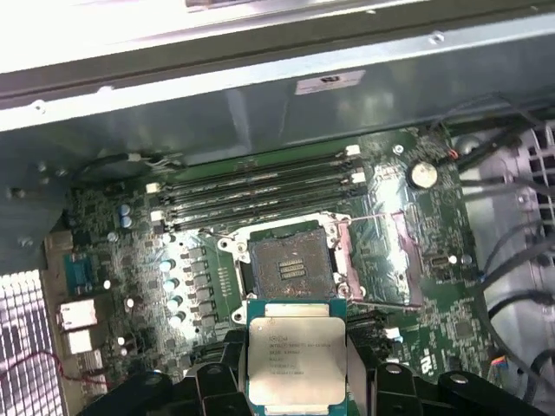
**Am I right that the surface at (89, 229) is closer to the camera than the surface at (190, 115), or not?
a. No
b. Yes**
a

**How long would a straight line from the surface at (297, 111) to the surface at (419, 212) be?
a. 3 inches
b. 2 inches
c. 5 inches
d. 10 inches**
c

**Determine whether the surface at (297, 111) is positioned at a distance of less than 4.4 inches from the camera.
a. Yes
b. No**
b

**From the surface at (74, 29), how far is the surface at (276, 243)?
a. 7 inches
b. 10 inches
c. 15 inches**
b

